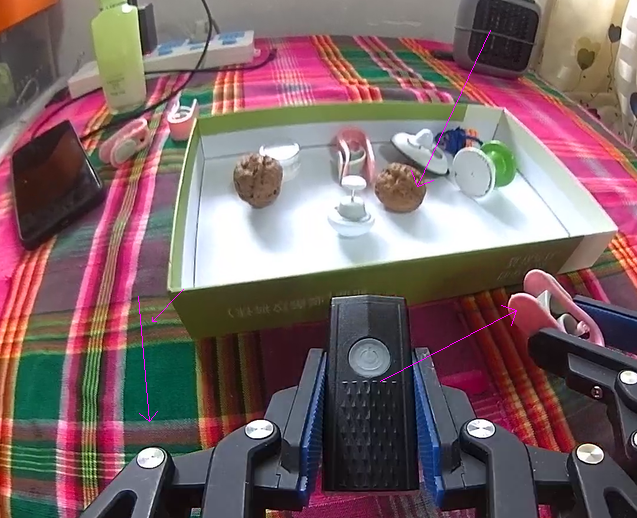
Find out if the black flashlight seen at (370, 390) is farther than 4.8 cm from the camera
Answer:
Yes.
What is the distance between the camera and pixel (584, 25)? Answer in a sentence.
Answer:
Pixel (584, 25) sits 46.7 cm from the camera.
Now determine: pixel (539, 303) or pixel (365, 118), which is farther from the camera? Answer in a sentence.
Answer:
Of the pair pixel (539, 303) and pixel (365, 118), the one farther out is pixel (365, 118).
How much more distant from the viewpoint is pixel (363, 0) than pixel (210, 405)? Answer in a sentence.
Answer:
Pixel (363, 0) is more remote from the camera than pixel (210, 405) by 37.3 cm.
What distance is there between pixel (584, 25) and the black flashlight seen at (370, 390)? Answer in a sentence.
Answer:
The distance separating pixel (584, 25) and the black flashlight seen at (370, 390) is roughly 80.5 cm.
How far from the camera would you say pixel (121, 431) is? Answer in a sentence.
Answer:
Judging by eye, pixel (121, 431) is 12.9 cm from the camera.
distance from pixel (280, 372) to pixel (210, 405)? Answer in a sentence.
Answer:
The real-world distance between pixel (280, 372) and pixel (210, 405) is approximately 3.4 cm.
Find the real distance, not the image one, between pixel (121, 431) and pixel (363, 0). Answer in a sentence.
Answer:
The segment joining pixel (121, 431) and pixel (363, 0) has a length of 66.4 cm.
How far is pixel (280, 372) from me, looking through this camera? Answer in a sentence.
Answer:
In camera coordinates, pixel (280, 372) has a depth of 15.0 cm.
